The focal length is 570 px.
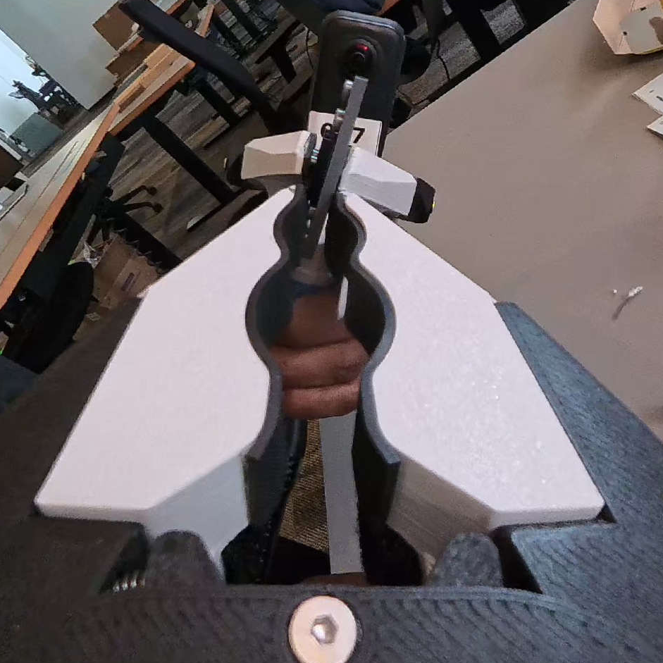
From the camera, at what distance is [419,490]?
7.3 cm

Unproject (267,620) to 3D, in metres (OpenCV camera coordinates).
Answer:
(-0.006, 0.025, 0.056)

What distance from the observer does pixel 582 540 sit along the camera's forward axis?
0.067 meters

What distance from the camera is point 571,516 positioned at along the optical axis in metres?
0.069

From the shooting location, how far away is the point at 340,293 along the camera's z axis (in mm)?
239

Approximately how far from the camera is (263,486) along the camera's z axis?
0.077 meters

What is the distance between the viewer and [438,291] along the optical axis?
9.9cm

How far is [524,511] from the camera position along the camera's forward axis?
0.228ft

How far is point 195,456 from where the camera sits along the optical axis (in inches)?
2.87

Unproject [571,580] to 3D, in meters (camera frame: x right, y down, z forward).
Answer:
(0.025, 0.025, 0.064)

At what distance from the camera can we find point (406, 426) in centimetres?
7.7
